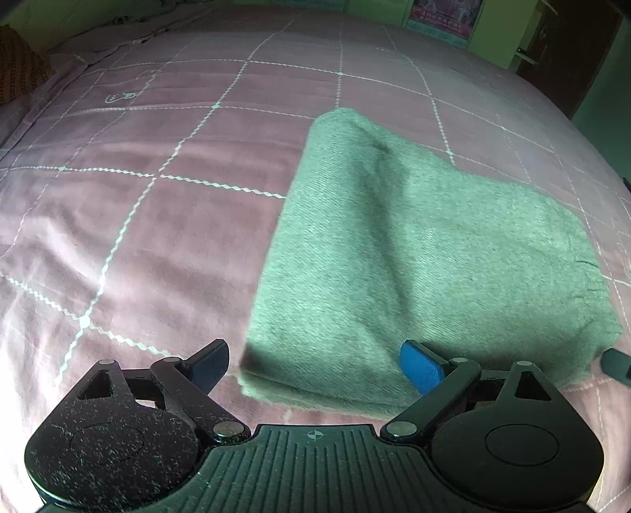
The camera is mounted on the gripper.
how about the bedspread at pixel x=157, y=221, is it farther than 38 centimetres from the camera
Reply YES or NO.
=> NO
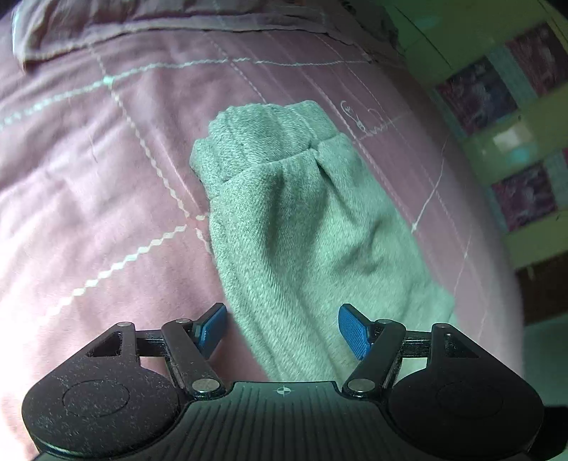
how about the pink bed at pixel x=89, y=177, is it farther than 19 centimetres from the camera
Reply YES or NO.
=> NO
